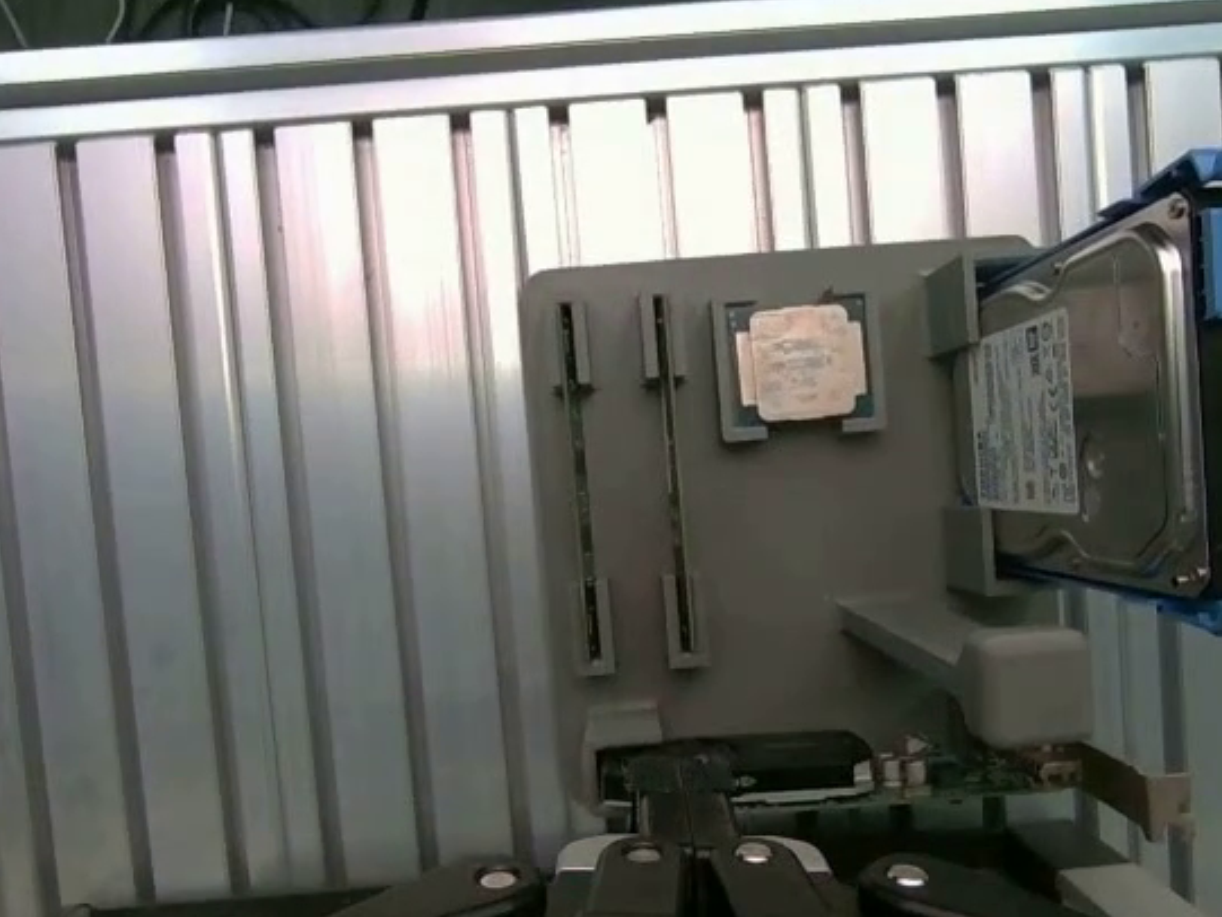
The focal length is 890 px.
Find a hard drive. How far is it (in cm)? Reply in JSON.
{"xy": [1114, 450], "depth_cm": 24.4}
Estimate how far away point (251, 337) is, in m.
0.360
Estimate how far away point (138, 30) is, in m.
1.194
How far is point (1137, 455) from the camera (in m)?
0.235
